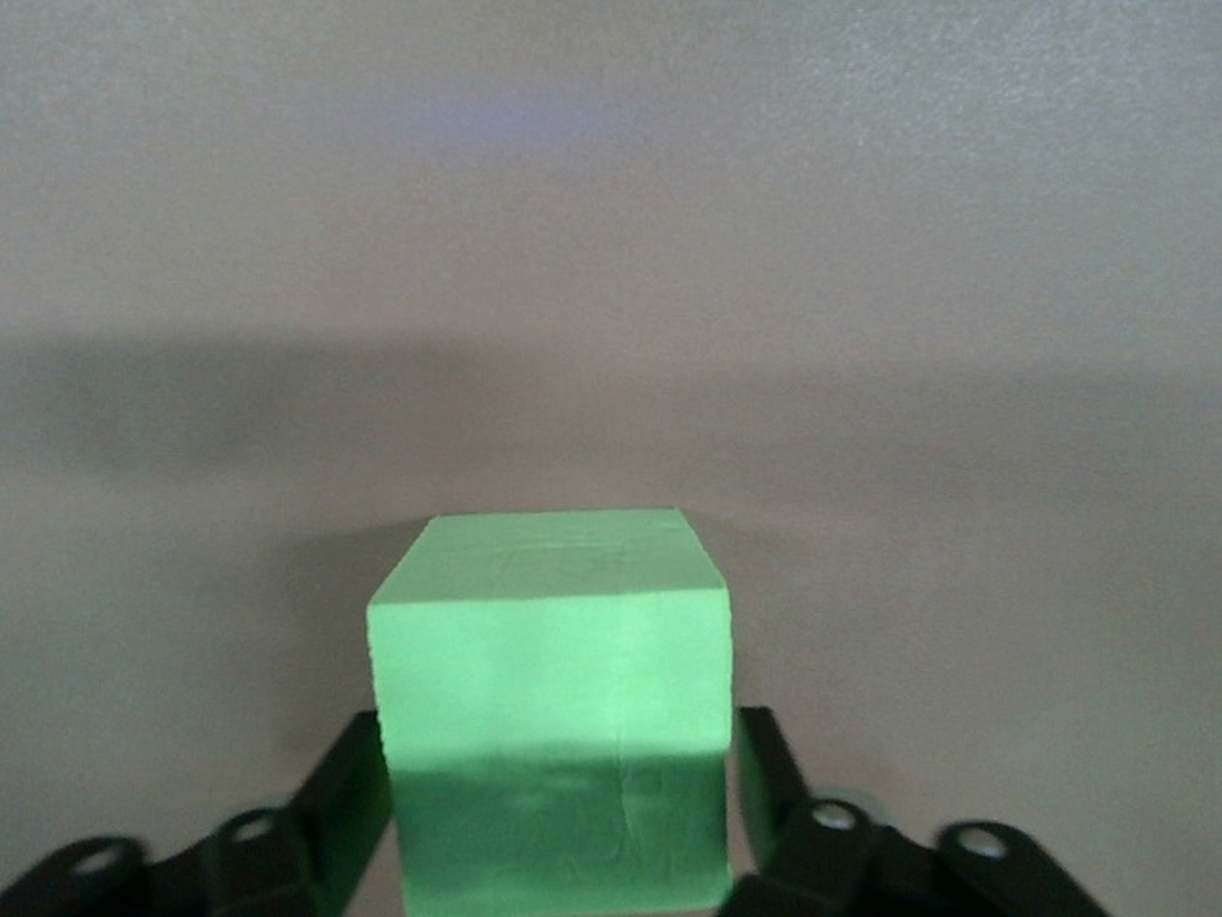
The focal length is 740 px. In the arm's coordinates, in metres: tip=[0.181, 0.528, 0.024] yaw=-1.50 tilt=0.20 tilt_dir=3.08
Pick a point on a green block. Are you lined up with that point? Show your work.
Green block: pixel (550, 631)
Where the gripper would land: (566, 730)
Offset right in the picture ≈ 0.001 m
Offset up in the picture ≈ 0.045 m
Picture right, in the arm's axes = (cos(yaw), sin(yaw)) = (cos(-1.50), sin(-1.50)) = (0.071, -0.997)
Picture up, in the arm's axes = (-sin(yaw), cos(yaw)) = (0.997, 0.071)
Move = offset right × picture right + offset up × picture up = 0.001 × (0.071, -0.997) + 0.045 × (0.997, 0.071) = (0.045, 0.002) m
New position = tip + move = (0.181, 0.528) + (0.045, 0.002) = (0.226, 0.530) m
Length of the move = √(0.045² + 0.002²) = 0.045 m
Lined up (within 0.02 m)? 0.045 ≥ 0.02, so no
